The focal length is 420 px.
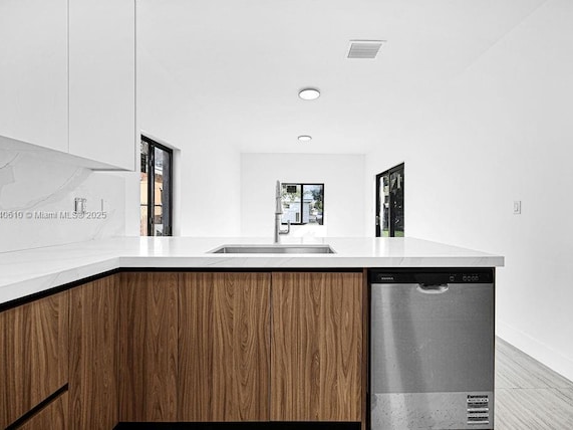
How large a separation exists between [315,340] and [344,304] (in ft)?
0.60

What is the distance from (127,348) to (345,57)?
10.1 ft

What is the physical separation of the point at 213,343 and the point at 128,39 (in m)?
1.57

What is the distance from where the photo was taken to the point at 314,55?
146 inches

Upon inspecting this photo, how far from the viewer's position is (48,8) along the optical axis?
4.98 feet

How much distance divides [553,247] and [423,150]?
287cm

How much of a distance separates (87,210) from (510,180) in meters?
3.09

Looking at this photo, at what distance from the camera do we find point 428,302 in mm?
1655

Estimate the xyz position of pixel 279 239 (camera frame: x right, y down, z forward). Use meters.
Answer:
(-0.04, 0.14, 2.46)

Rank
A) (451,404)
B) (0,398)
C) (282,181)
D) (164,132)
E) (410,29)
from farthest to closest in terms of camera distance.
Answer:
(282,181)
(164,132)
(410,29)
(451,404)
(0,398)

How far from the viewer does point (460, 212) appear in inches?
168

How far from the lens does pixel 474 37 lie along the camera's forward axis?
3.32m

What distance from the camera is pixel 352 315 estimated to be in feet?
5.45

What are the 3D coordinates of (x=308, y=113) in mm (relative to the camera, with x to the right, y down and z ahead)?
(307, -1410, 5764)

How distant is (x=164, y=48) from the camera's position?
359 centimetres

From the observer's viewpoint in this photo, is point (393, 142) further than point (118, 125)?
Yes

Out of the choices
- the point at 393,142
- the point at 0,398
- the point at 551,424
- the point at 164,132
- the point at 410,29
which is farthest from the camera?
the point at 393,142

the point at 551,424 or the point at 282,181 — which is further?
the point at 282,181

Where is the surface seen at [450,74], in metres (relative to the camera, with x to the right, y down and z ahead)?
(1.67, -1.43, 4.22)

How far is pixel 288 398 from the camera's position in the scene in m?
1.67

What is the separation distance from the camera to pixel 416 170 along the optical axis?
5.76 metres

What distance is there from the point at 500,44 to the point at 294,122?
11.1 ft

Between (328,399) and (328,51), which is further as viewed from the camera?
(328,51)
